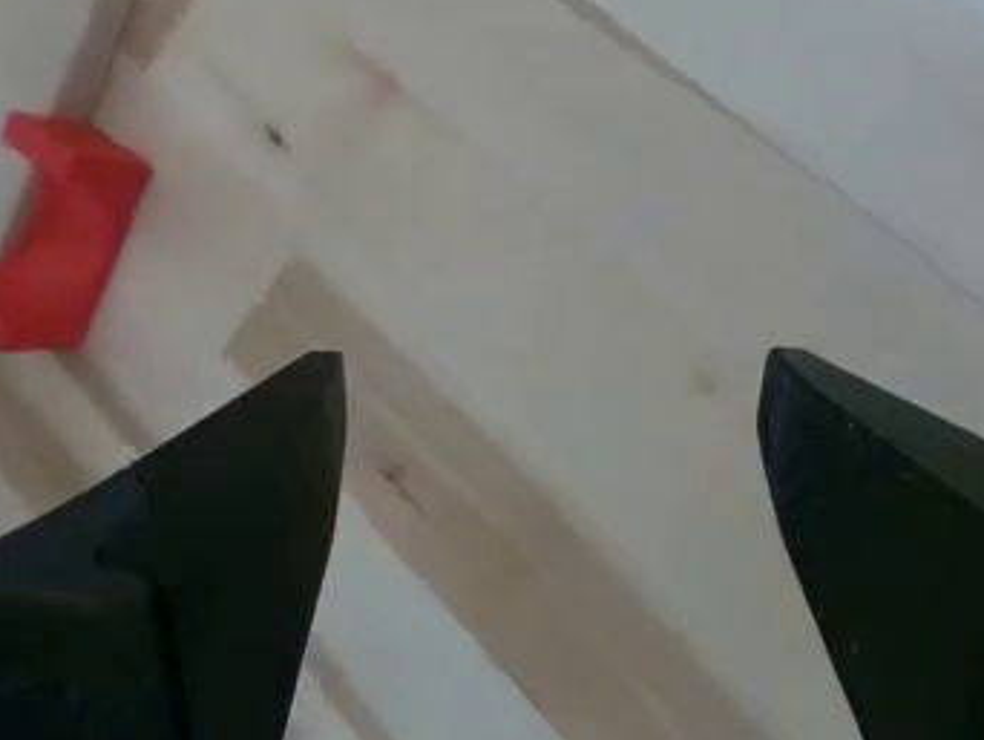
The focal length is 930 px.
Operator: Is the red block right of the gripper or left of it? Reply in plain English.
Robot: In the photo, the red block is found to the left of the gripper.
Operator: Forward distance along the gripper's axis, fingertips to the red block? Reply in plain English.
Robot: The remaining forward travel before the fingers are even with the red block is 14.5 centimeters.
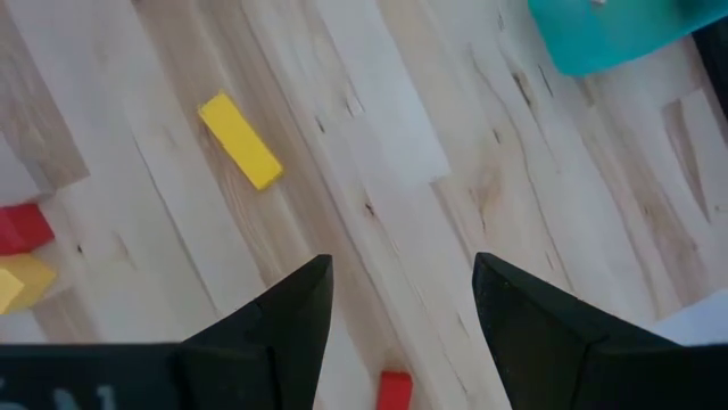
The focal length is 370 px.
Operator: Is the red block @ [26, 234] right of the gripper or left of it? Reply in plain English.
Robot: In the photo, the red block @ [26, 234] is found to the left of the gripper.
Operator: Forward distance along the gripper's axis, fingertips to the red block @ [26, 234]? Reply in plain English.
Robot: The remaining forward travel before the fingers are even with the red block @ [26, 234] is 14.6 centimeters.
